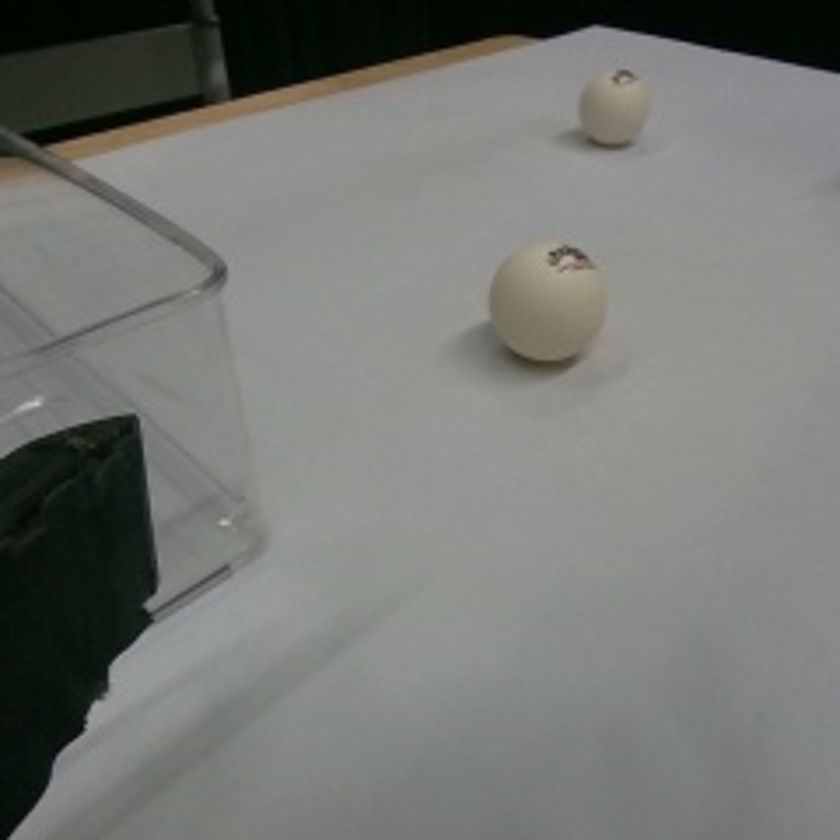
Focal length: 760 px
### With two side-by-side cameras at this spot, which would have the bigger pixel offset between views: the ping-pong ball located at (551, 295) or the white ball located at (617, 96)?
The ping-pong ball

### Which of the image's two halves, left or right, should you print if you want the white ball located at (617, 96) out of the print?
Left

